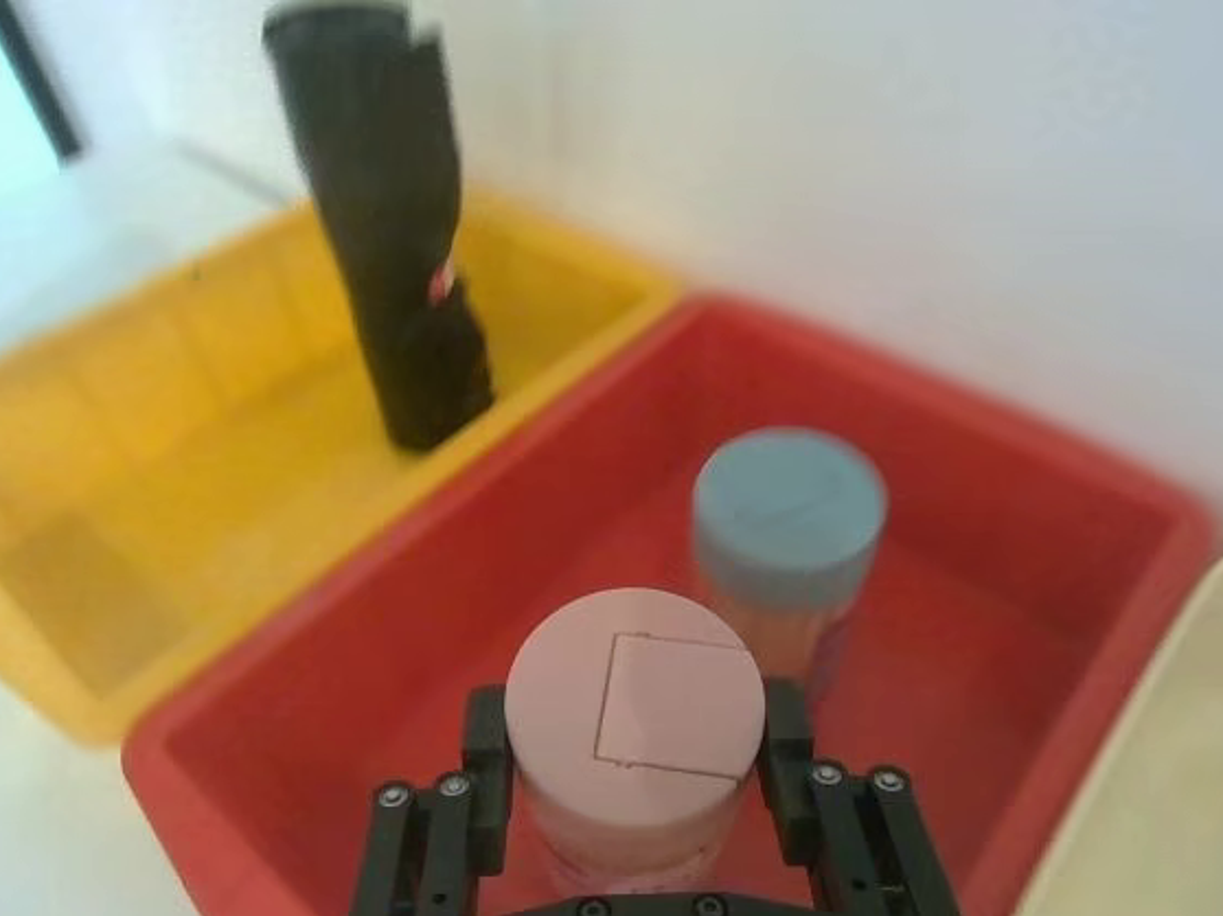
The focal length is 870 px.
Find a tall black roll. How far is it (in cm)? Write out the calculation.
Pixel: (391, 222)
Edge pixels: (327, 238), (461, 197)
Size in pixels = sqrt((461 - 327)**2 + (238 - 197)**2) = 140 px
True size ~ 4.7 cm
Distance from the camera = focal length * true size / size in pixels = 870 * 4.7 / 140 = 29.2 cm
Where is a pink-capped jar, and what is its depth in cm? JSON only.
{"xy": [630, 706], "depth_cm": 15.7}
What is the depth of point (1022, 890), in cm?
16.2
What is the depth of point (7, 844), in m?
0.26
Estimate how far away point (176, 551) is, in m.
0.33
